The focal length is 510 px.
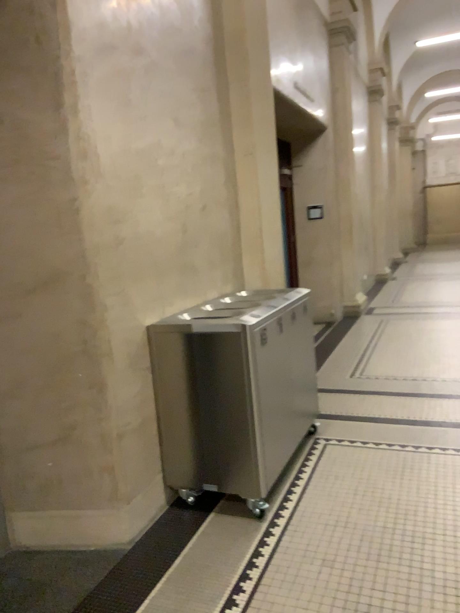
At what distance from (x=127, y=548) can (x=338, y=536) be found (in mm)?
991

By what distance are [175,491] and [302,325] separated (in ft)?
4.00

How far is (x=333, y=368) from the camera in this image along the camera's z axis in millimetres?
4953

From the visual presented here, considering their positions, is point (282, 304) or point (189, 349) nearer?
point (189, 349)

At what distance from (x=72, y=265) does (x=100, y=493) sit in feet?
3.57

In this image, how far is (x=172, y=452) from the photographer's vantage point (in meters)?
2.80

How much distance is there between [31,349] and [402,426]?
2498 mm

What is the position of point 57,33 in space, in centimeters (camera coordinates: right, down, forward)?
(-72, -113, 214)

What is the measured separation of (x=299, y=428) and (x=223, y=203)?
64.4 inches

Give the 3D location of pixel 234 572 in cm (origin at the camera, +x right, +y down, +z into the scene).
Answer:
(2, 115, 221)

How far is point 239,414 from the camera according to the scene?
2.53 metres

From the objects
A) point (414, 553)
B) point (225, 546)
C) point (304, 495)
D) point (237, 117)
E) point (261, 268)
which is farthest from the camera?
point (261, 268)

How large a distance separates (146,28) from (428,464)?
2.89 m

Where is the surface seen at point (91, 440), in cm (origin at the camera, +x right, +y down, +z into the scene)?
(-65, 64, 241)

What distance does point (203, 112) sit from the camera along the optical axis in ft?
11.1

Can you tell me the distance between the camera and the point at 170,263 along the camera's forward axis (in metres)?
2.93

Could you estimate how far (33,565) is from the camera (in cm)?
239

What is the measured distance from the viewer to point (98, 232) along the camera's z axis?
232 centimetres

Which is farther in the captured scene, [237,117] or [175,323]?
[237,117]

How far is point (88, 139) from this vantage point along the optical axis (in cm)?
226

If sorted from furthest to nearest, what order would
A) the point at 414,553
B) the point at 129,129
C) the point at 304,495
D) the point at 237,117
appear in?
the point at 237,117 → the point at 304,495 → the point at 129,129 → the point at 414,553

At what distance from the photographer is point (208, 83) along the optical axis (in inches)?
136

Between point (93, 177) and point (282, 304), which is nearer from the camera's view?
point (93, 177)
